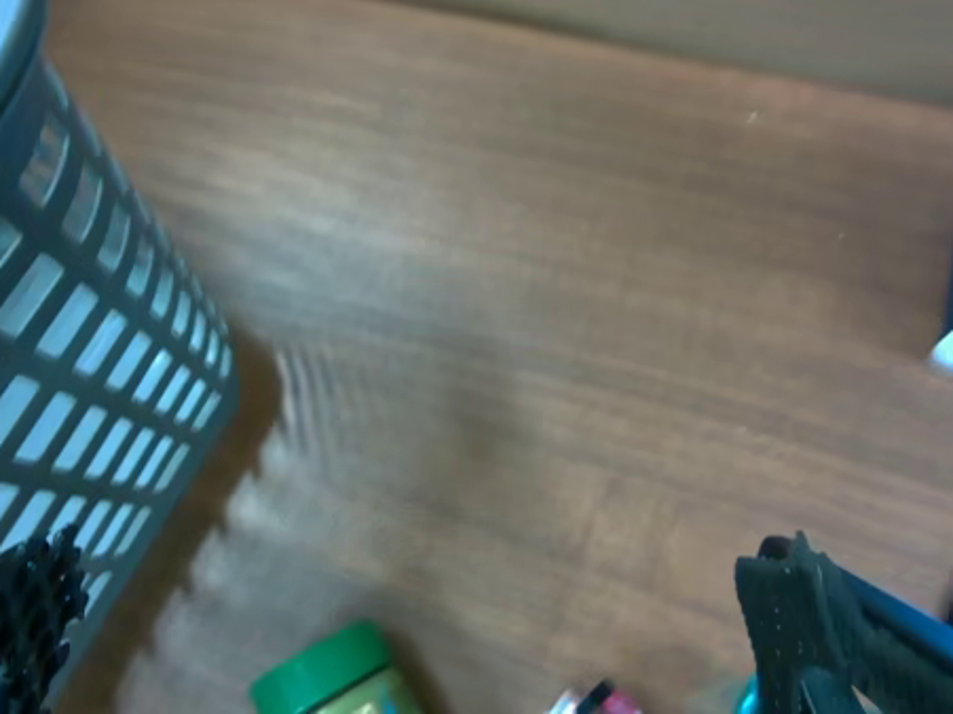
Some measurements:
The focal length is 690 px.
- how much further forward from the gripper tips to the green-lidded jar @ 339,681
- 128mm
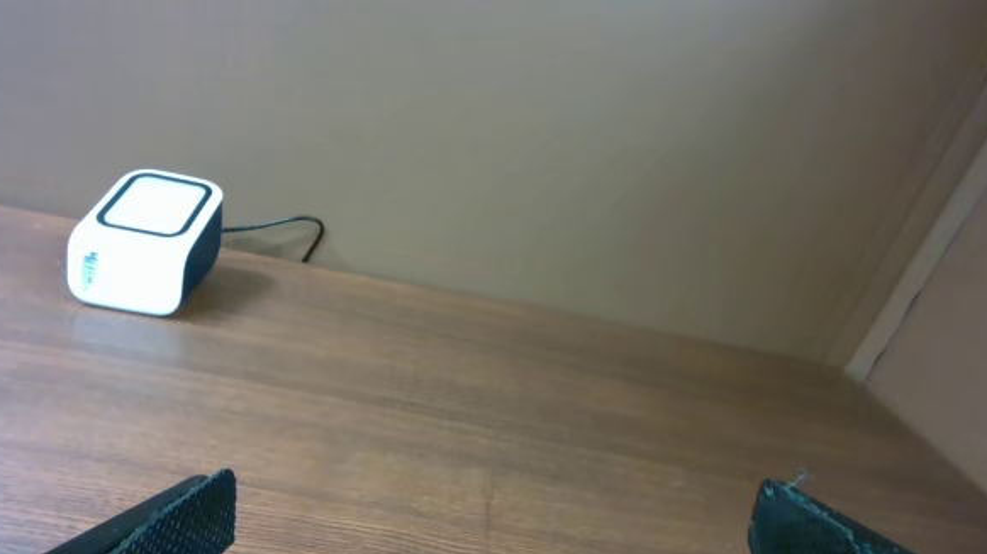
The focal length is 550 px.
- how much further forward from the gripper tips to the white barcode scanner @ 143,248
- 345mm
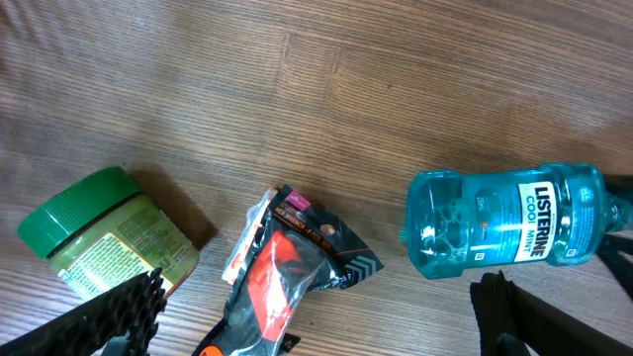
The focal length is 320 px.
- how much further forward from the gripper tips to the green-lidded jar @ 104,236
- 75mm
